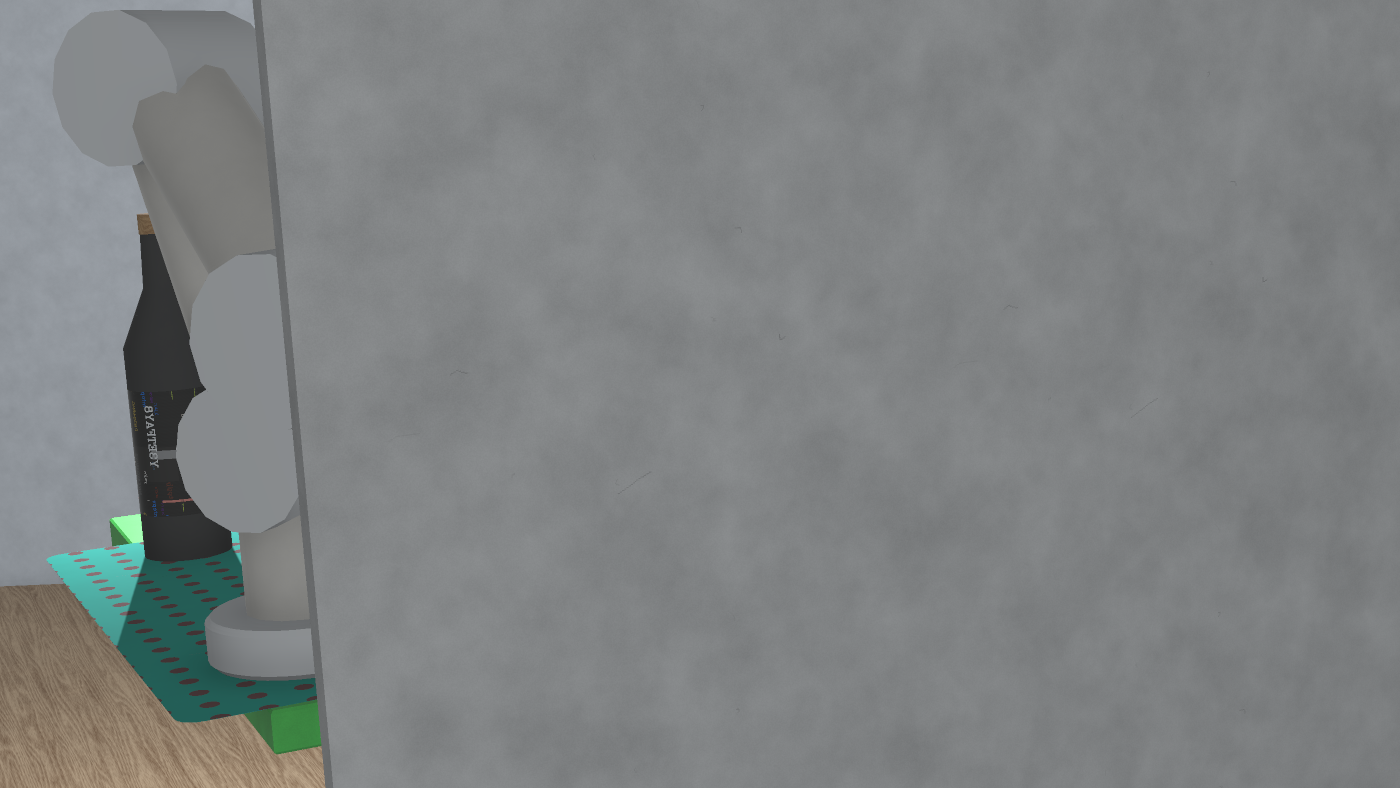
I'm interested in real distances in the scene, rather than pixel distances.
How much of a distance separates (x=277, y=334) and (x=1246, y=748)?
0.71m

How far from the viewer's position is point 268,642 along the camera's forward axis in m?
1.35

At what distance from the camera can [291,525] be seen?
136.5cm

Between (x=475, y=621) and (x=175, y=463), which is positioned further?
(x=175, y=463)

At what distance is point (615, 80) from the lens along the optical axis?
1.11 metres

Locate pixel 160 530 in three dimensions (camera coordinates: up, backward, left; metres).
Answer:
(-0.119, -1.732, 0.470)

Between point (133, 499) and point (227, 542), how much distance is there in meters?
2.89

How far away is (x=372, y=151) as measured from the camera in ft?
3.47

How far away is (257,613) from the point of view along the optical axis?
1383mm

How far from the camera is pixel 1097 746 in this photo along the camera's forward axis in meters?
1.30

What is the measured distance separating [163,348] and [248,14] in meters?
2.78

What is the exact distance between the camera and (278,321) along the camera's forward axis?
1.15m

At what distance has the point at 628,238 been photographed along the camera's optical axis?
1.12m

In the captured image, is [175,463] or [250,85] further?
[175,463]

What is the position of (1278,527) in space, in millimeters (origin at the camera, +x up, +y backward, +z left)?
(-90, -1345, -391)

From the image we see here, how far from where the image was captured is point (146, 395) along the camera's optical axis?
5.621 ft

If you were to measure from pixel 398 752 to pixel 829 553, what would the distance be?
28.4cm

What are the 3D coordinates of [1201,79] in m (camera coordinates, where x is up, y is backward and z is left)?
(0.202, -1.275, -0.322)

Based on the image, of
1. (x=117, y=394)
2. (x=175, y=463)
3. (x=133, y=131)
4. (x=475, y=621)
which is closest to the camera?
(x=475, y=621)

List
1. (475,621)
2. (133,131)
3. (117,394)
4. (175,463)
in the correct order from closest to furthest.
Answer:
1. (475,621)
2. (133,131)
3. (175,463)
4. (117,394)

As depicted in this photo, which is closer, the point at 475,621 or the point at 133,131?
the point at 475,621

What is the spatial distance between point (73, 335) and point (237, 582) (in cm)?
301.3

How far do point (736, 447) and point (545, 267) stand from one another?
161 mm
